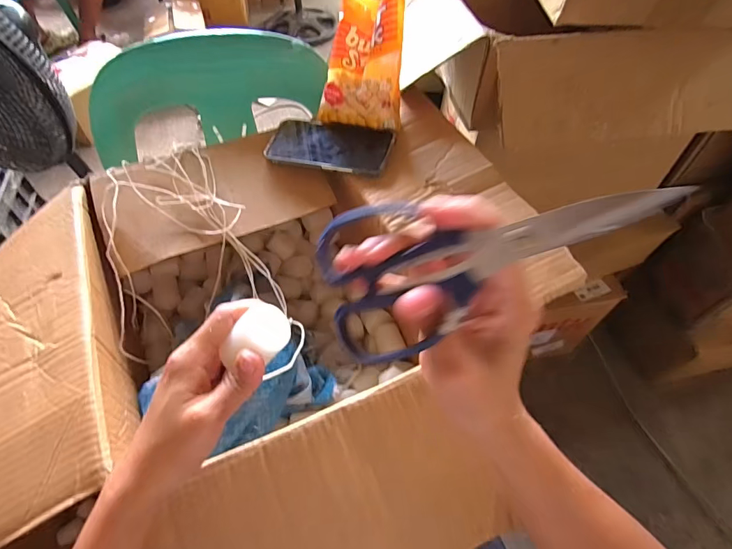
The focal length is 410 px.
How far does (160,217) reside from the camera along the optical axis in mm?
517

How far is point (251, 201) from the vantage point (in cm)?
54.9

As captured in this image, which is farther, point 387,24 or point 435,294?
point 387,24

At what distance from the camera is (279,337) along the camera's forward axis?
0.948 feet

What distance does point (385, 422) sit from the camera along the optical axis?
37.3 centimetres

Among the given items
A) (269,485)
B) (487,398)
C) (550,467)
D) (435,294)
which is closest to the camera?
(435,294)

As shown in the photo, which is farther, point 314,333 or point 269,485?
point 314,333

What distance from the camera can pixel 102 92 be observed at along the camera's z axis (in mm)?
572

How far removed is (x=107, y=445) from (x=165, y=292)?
28.9cm

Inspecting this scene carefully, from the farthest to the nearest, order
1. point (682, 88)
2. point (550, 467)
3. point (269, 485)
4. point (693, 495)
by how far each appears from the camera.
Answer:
point (693, 495)
point (682, 88)
point (269, 485)
point (550, 467)

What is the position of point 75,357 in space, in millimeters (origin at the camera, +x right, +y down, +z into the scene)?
(-278, 78, 382)

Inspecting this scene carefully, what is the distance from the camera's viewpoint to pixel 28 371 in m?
0.384

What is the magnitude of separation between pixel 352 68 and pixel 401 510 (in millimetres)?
505

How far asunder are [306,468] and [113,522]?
14.6 cm

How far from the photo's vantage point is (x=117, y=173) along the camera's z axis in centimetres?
53.5

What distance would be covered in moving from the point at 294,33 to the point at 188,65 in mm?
2013

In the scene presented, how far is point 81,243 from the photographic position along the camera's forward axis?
1.528 ft

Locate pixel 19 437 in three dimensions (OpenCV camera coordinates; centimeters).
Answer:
(-30.8, 14.3, 35.5)

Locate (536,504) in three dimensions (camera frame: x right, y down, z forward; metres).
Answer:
(0.106, 0.144, 0.277)

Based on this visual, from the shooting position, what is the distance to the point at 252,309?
28.9 cm

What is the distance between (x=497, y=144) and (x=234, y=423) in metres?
0.468

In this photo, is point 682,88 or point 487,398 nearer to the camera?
point 487,398

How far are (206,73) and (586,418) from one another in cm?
110.0
